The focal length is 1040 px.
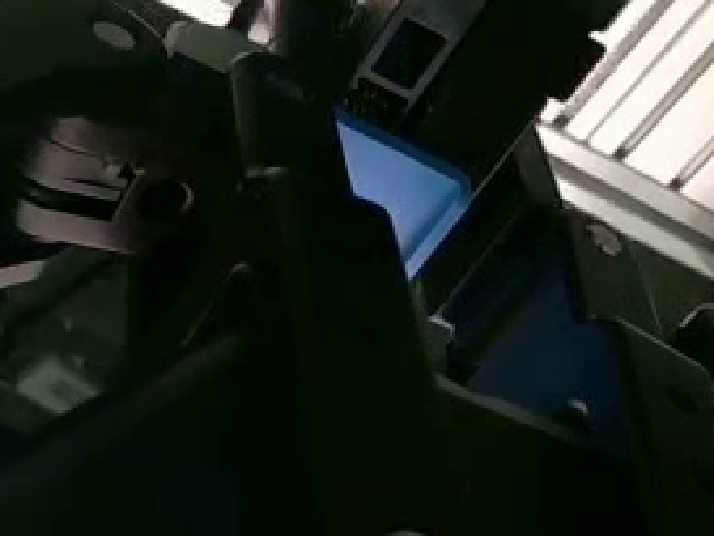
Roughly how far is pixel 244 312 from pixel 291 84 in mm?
36

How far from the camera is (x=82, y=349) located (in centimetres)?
171.4

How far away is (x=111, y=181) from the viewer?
0.110m

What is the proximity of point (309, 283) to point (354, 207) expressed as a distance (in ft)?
0.052

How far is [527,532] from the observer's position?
0.085m

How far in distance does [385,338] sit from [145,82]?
4.2 centimetres

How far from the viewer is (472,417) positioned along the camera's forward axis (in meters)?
0.093

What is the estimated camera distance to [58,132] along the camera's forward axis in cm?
10.3

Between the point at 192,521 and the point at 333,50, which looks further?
the point at 333,50

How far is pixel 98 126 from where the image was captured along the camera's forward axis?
10.5 cm

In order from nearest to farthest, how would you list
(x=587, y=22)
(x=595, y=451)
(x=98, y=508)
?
(x=98, y=508) < (x=595, y=451) < (x=587, y=22)

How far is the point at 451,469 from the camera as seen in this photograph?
0.259ft

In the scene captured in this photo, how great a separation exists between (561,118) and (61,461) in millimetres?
483

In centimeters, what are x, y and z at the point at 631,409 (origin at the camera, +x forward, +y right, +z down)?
(9.8, 2.5, 1.3)

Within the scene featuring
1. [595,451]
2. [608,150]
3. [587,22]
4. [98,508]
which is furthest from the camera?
[608,150]

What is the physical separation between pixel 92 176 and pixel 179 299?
0.053 feet

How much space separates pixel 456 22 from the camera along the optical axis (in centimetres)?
12.5

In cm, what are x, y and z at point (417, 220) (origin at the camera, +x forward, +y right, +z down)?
(13.2, 0.8, -0.6)

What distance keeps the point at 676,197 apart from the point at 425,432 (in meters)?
0.518

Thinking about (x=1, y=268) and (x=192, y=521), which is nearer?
(x=192, y=521)

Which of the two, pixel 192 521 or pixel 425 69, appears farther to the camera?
pixel 425 69

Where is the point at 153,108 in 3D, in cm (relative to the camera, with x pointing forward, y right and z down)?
(11.1, -2.2, -1.7)

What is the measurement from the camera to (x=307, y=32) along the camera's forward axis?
13.9 cm
